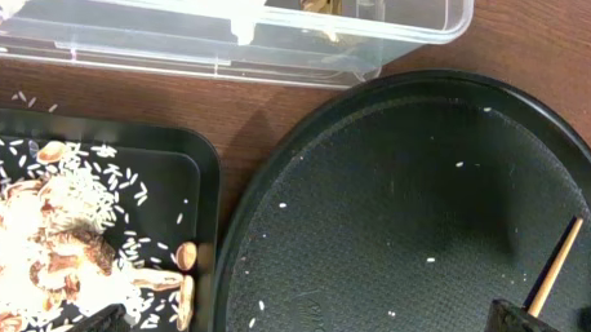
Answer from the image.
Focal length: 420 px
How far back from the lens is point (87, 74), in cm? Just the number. 27.0
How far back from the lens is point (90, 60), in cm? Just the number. 27.0
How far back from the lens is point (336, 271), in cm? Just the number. 29.5
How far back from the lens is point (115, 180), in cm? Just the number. 26.5
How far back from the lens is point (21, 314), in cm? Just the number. 24.0
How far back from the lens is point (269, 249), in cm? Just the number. 28.5
